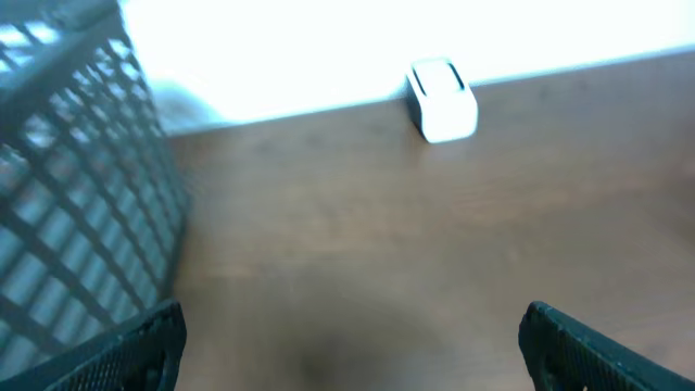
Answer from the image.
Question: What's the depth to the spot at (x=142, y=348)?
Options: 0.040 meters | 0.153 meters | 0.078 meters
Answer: 0.078 meters

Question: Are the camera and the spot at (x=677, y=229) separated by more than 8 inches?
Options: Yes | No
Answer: Yes

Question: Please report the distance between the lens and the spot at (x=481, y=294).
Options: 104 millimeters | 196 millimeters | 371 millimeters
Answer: 371 millimeters

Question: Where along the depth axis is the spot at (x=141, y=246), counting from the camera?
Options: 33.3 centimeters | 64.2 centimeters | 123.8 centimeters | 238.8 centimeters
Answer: 33.3 centimeters

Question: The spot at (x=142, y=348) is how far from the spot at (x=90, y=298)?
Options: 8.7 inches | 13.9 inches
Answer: 8.7 inches

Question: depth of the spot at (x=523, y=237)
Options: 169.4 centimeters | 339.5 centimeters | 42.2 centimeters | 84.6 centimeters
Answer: 42.2 centimeters

